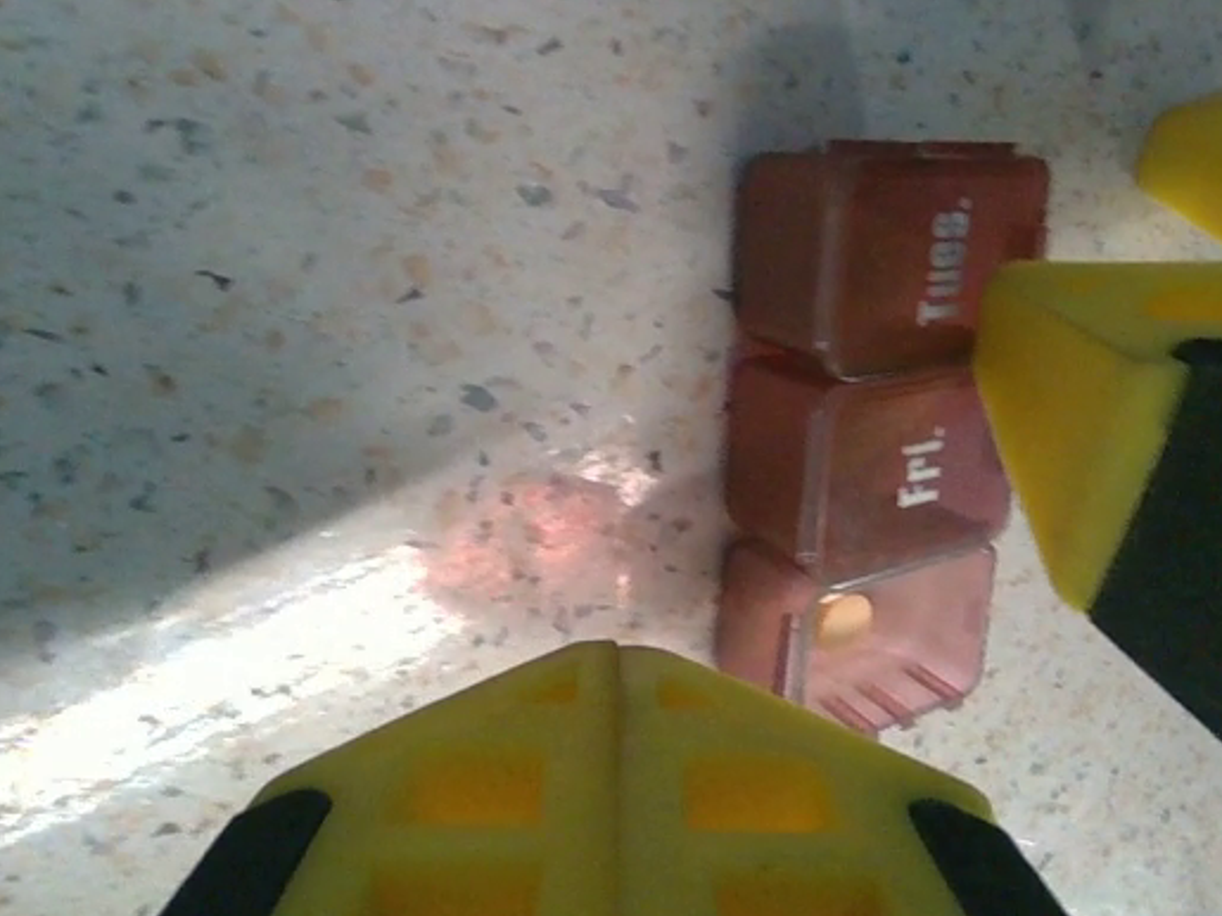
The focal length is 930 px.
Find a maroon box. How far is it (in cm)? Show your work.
Location: (869, 240)
Endpoints: (889, 369), (893, 144)
Size in pixels = √((893 − 889)² + (369 − 144)²) = 225 px
Real size ≈ 2.8 cm
Distance = focal length × real size / size in pixels = 930 × 2.8 / 225 = 11.6 cm
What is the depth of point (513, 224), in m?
0.115
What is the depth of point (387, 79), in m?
0.104
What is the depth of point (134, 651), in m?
0.104
